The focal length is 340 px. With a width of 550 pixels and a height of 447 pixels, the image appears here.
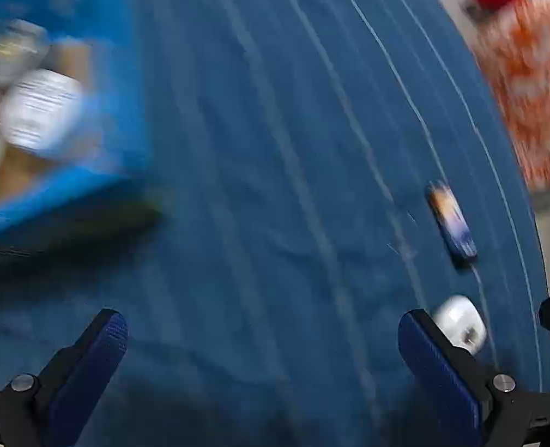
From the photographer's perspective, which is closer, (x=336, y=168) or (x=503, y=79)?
(x=336, y=168)

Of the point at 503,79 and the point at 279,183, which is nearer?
the point at 279,183

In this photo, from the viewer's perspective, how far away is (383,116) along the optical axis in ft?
0.830

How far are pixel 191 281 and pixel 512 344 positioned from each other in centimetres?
29.2

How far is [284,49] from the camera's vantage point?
252 mm

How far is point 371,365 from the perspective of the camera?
0.713 feet

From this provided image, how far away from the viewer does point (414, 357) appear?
0.312 ft

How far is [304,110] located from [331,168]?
0.051m

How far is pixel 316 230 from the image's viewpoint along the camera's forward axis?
0.230 m

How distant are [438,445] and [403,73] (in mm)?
334

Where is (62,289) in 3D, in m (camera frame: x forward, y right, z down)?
(0.203, -0.155, 0.050)

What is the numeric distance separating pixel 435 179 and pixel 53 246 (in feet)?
0.997

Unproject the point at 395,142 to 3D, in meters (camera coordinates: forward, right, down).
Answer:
(0.250, 0.098, -0.065)

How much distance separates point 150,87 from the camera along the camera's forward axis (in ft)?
0.767

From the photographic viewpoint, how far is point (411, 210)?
0.242 meters

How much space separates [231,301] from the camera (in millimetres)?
215

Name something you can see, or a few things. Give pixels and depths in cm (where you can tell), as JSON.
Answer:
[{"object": "blue cardboard box", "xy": [106, 23]}, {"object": "blue striped cloth", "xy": [286, 116], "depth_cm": 24.5}]
